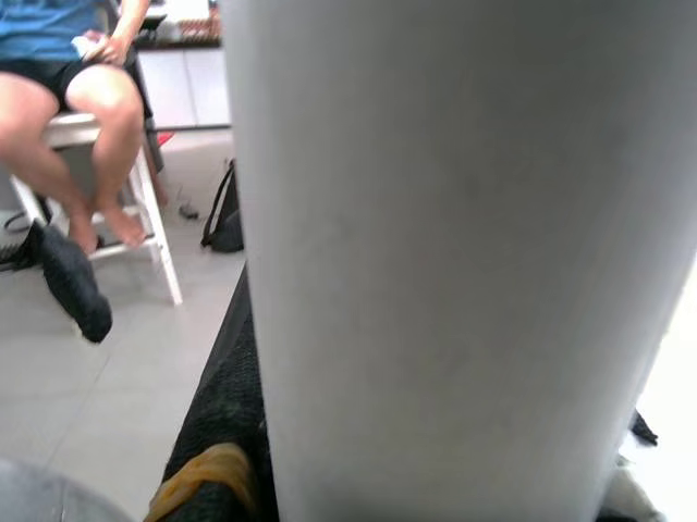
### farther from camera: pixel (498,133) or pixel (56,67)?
Pixel (56,67)

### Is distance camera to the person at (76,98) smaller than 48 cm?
No

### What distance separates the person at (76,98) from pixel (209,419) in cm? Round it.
121 cm

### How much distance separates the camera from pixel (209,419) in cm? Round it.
7 cm

